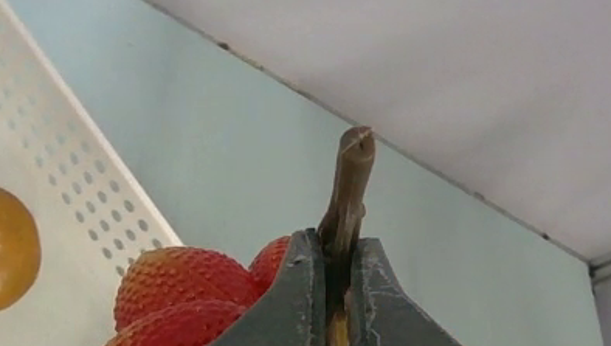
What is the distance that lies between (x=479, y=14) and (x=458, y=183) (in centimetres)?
27.2

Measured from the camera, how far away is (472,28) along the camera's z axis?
625mm

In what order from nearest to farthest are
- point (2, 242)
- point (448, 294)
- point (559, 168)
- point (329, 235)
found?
point (329, 235), point (2, 242), point (448, 294), point (559, 168)

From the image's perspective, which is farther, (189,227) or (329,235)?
(189,227)

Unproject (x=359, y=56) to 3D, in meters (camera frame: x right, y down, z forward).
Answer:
(0.054, -0.115, 0.659)

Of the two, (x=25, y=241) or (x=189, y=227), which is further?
(x=189, y=227)

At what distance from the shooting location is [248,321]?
0.316 feet

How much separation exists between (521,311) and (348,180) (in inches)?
28.73

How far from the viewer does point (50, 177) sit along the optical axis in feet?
1.47

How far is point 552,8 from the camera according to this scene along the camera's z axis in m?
0.60

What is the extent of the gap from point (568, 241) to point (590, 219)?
0.199 feet

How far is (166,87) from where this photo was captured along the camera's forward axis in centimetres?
58.1

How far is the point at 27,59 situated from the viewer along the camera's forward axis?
0.41m

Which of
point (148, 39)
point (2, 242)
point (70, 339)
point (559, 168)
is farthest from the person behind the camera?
point (559, 168)

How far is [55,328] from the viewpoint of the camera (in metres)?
0.43

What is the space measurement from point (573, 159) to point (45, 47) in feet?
1.92

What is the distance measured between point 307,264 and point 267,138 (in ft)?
1.68

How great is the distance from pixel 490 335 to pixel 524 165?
211 millimetres

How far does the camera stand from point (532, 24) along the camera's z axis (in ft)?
2.02

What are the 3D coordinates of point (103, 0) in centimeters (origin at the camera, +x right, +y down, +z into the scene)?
(-17.0, -14.6, 57.6)

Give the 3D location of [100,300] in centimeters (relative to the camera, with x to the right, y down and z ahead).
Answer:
(-13.5, 8.4, 45.2)

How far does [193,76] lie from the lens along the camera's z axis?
0.61 meters

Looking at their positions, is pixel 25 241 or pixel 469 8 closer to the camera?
pixel 25 241
